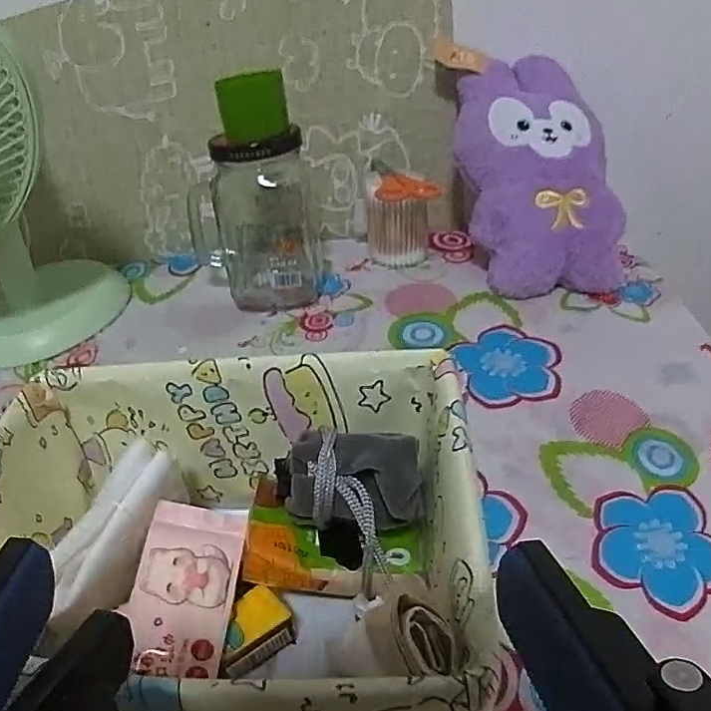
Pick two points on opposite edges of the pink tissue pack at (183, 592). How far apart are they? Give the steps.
Physical size ≈ 3.9 cm
Opposite edges: (134, 584), (234, 602)
Apparent size = sqrt((234 - 134)^2 + (602 - 584)^2) = 102 px
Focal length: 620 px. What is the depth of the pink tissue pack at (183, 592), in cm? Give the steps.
Depth = focal length * physical size / apparent size = 620 * 3.9 / 102 = 23.7 cm
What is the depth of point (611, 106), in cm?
49.4
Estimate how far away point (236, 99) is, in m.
0.410
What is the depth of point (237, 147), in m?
0.423
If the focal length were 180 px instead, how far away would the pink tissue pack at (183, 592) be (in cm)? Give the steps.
Depth = focal length * physical size / apparent size = 180 * 3.9 / 102 = 6.9 cm
